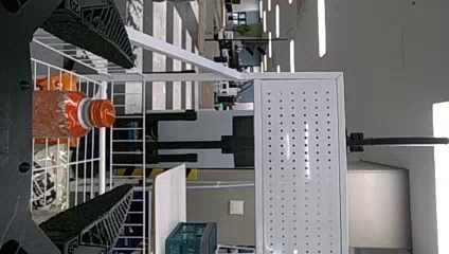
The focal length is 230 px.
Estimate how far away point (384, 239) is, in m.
2.003
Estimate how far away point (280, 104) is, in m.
0.492
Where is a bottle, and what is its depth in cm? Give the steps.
Location: (68, 113)
Endpoints: (74, 92), (74, 137)
Size in pixels = 137 - 92 = 45 px
Physical size ≈ 5.8 cm
Depth = focal length × physical size / size in pixels = 230 × 5.8 / 45 = 29.6 cm
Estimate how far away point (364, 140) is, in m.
1.321
